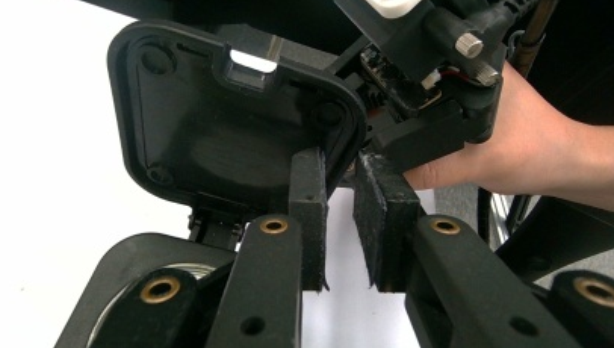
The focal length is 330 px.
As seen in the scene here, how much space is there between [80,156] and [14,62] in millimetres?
102

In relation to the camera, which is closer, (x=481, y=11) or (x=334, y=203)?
(x=481, y=11)

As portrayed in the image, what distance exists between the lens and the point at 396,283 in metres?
0.081

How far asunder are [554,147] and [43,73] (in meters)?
0.342

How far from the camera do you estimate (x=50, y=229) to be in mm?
192

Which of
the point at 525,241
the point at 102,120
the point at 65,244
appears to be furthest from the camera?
the point at 525,241

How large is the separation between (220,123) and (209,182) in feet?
0.085

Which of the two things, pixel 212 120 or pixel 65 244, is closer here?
pixel 212 120

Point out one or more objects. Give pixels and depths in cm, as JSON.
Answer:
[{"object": "raised lid", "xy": [227, 132], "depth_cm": 8.8}]

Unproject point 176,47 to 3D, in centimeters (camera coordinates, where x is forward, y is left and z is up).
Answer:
(7.2, 2.9, 2.8)

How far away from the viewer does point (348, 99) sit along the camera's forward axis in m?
0.076

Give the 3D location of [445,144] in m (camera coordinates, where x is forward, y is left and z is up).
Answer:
(0.136, -0.057, 0.012)

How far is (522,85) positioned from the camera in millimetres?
164

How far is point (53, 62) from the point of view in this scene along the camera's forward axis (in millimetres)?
255

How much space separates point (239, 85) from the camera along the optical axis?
7.5cm

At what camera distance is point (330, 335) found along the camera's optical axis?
20.6 cm

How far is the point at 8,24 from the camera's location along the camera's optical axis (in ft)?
0.858

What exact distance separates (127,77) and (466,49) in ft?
0.301
